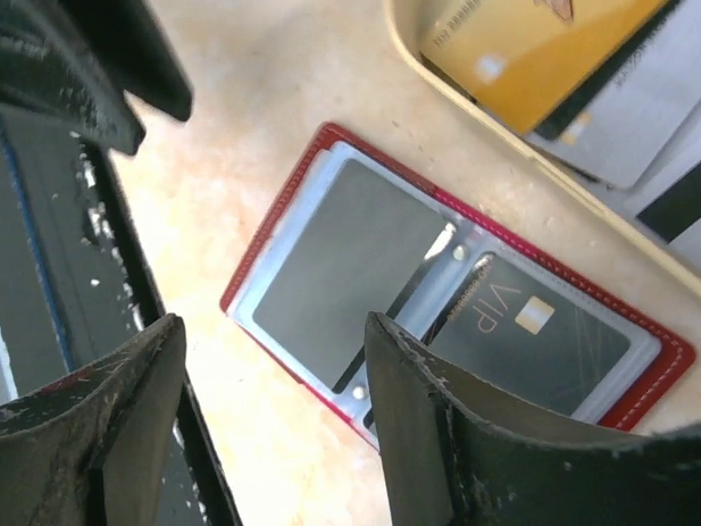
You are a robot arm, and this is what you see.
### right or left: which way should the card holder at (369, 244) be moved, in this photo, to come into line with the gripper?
left

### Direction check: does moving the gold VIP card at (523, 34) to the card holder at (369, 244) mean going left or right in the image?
left

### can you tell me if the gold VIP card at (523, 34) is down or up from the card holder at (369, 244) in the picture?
up

